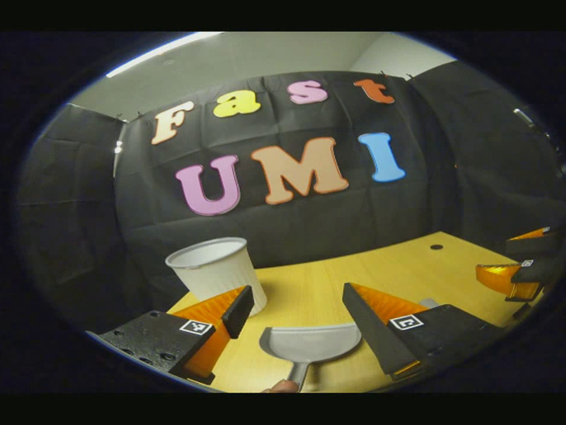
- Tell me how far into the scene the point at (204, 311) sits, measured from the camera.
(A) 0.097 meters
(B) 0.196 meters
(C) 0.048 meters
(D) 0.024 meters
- (A) 0.097 meters
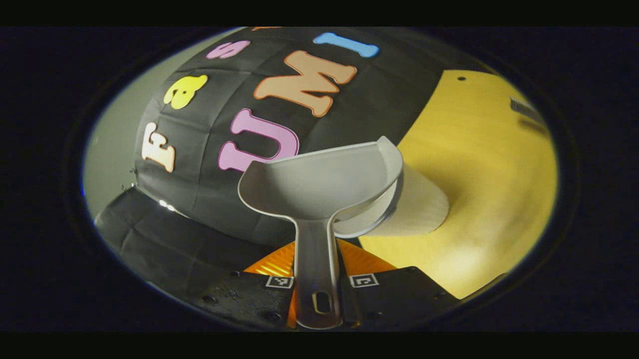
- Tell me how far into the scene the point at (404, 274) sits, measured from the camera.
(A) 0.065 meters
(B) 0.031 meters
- (A) 0.065 meters
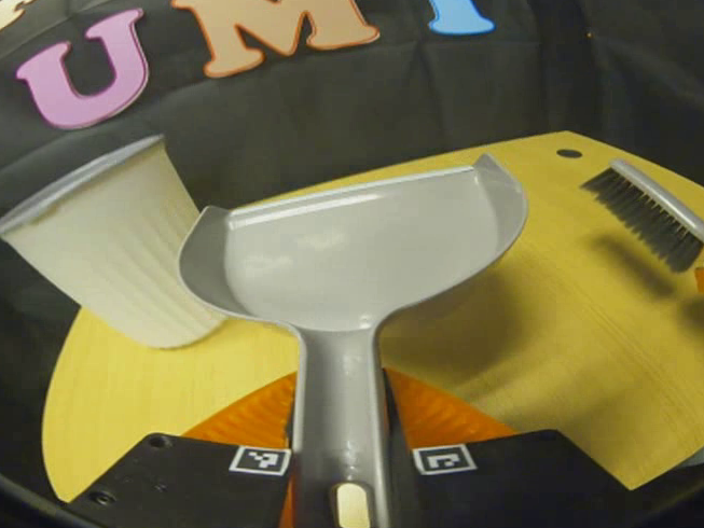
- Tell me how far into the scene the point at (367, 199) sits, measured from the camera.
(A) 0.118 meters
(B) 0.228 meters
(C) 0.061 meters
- (B) 0.228 meters
